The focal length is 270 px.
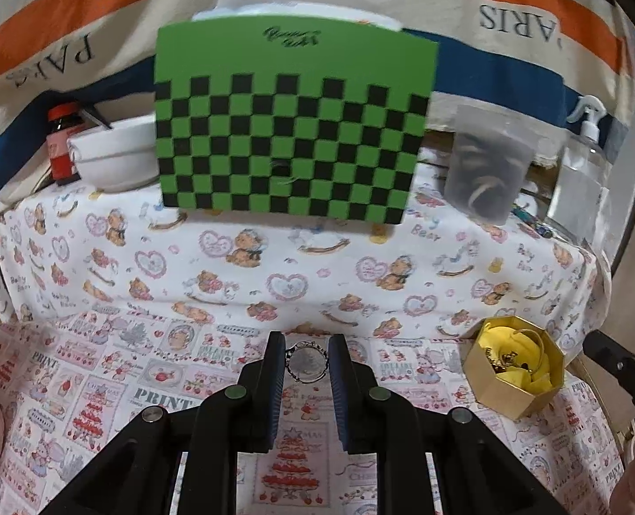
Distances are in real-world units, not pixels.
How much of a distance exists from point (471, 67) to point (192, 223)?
326mm

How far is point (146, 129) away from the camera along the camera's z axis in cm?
16.2

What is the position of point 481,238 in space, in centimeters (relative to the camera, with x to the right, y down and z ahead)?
(14.9, -1.9, 21.7)

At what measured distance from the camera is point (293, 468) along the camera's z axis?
0.15m

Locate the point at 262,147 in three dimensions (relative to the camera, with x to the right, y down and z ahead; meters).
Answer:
(-0.033, -0.067, 0.155)

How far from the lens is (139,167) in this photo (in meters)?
0.18

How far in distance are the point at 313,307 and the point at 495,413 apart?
0.714ft

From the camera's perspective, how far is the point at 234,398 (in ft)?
0.24

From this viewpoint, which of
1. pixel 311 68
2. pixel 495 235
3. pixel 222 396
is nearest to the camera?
pixel 222 396

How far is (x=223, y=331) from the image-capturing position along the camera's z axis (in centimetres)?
25.6

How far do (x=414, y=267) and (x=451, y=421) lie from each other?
18.4 cm

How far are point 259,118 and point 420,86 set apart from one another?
0.10 m

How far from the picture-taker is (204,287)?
0.775 ft

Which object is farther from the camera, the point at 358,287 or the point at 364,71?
the point at 358,287

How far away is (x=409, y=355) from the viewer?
259 mm

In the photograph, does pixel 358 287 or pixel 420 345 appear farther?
pixel 420 345

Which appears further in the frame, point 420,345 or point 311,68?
point 420,345

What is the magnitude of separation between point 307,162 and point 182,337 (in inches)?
8.06

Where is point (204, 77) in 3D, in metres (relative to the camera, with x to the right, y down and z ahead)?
(-0.064, -0.108, 0.126)

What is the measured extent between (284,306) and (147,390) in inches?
5.91

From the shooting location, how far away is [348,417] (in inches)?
2.68

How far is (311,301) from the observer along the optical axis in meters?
0.25

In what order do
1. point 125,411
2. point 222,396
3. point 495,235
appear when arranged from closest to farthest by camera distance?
point 222,396 < point 125,411 < point 495,235
